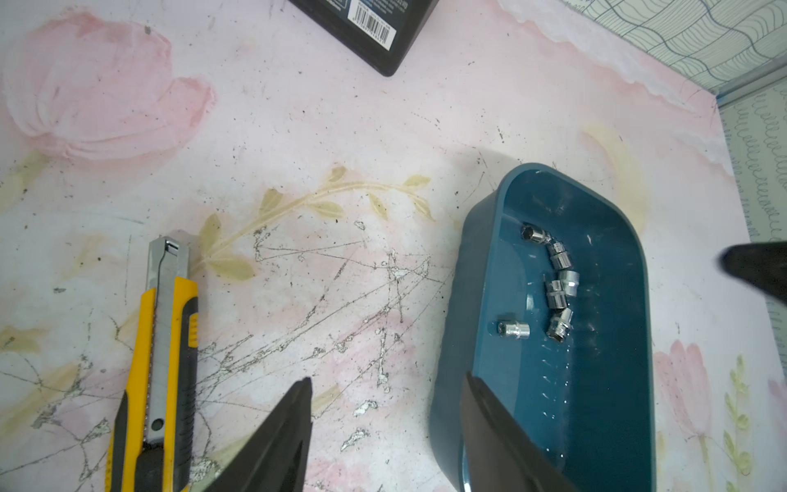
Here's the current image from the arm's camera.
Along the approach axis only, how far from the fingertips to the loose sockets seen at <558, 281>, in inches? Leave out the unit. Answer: 6.6
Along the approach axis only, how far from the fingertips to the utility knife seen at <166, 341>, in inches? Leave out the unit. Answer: 2.2
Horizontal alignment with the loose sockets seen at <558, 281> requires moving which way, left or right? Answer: right
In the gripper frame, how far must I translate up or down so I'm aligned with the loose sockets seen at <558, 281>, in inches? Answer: 2.8 down
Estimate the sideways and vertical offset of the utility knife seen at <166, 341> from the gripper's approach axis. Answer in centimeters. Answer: 12.7 left / 3.2 down
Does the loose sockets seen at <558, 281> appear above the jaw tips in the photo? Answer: yes
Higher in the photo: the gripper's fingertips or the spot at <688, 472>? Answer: the gripper's fingertips
